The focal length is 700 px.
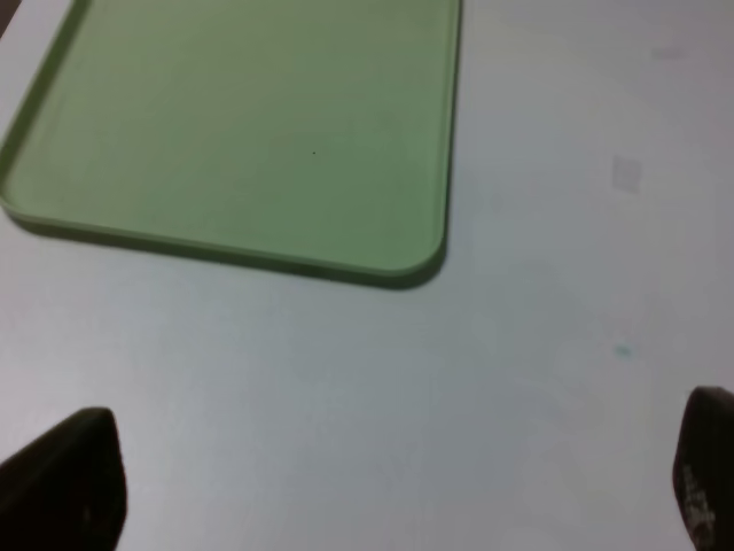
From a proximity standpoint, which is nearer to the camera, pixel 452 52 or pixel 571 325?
pixel 571 325

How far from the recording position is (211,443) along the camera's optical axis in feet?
1.127

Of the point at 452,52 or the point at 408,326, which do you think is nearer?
the point at 408,326

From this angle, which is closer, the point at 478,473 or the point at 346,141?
the point at 478,473

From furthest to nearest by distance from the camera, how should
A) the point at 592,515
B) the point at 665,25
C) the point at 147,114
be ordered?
the point at 665,25, the point at 147,114, the point at 592,515

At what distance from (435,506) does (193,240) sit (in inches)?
7.71

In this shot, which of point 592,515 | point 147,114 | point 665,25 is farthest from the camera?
point 665,25

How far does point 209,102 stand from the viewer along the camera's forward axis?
1.491ft

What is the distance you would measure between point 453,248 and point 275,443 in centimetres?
15.6

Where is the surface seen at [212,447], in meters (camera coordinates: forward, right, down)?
(0.343, -0.075, 0.086)

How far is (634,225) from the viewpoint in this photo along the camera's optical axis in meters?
0.443

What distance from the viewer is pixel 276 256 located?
399 millimetres

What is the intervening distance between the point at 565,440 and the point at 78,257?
281mm

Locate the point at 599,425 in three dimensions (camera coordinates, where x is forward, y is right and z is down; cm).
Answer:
(37.1, 12.3, 8.1)

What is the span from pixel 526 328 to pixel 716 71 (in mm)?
282

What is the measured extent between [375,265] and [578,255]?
0.413 feet

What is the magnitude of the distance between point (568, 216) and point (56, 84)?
13.20 inches

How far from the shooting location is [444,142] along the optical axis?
0.455m

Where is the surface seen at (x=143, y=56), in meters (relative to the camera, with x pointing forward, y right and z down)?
(0.469, -0.148, -0.143)

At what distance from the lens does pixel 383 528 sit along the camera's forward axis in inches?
13.07

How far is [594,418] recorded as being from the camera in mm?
373

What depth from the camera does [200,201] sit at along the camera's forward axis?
415 mm

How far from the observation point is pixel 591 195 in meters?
0.452
